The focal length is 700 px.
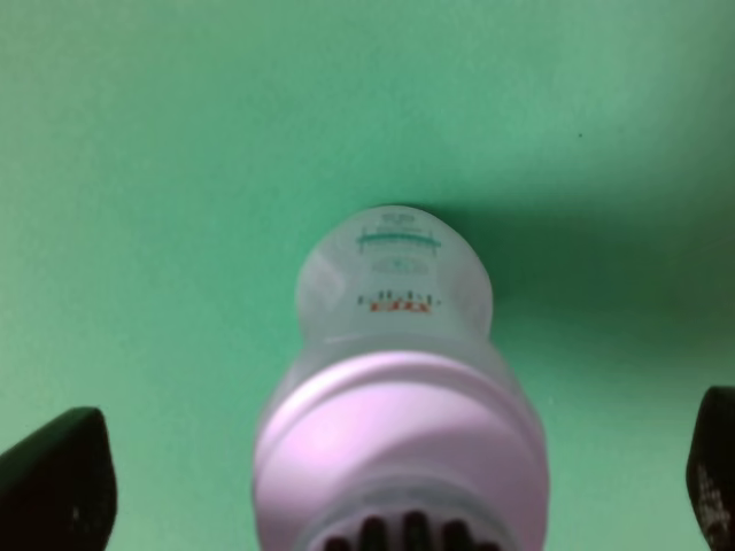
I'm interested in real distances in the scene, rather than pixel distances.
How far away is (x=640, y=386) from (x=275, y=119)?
0.140 metres

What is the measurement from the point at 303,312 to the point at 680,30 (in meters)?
0.131

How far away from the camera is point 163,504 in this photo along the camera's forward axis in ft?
0.782

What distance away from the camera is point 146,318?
21.9 centimetres

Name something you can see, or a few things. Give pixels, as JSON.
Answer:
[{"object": "bottle", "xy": [396, 299]}, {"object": "black ribbed cap", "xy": [402, 535]}]

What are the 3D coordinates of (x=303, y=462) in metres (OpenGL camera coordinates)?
(-0.009, -0.026, -0.096)

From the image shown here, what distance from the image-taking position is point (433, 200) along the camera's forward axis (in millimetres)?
206

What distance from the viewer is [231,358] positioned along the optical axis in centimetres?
22.2

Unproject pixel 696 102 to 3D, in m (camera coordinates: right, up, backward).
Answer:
(0.092, 0.047, -0.197)

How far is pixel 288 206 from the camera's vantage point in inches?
8.18

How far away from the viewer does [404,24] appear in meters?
0.193

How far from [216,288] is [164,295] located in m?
0.016

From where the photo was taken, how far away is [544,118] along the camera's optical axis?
199 mm

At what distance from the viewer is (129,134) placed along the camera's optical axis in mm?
203

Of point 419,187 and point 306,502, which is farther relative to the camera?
point 419,187

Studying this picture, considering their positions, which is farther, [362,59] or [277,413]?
[362,59]

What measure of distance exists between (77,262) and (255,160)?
0.209 ft

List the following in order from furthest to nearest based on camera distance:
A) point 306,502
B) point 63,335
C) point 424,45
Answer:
1. point 63,335
2. point 424,45
3. point 306,502
